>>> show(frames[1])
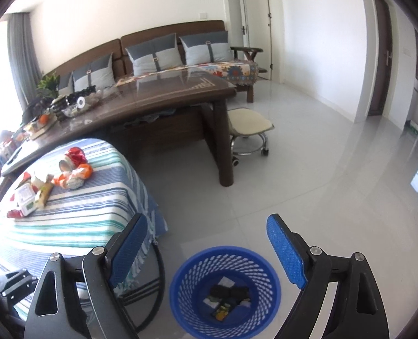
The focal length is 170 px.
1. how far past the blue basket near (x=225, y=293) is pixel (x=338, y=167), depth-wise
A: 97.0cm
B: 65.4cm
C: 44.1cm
C
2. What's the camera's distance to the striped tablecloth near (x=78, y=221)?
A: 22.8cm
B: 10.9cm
A
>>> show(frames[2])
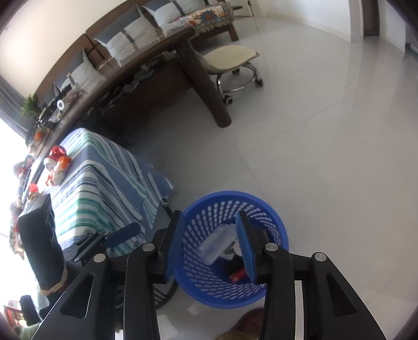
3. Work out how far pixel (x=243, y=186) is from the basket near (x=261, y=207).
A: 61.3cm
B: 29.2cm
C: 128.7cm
B
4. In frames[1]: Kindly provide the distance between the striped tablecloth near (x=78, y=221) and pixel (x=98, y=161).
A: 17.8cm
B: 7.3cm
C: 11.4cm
A
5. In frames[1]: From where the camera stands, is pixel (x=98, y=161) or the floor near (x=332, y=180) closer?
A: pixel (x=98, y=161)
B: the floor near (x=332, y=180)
A
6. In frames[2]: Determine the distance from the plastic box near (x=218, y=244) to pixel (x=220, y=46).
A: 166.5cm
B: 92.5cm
A
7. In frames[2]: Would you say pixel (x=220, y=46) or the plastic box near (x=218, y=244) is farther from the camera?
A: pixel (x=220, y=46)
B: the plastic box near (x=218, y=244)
A
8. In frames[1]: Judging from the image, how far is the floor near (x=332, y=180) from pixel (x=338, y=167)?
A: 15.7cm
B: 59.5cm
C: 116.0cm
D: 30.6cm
A
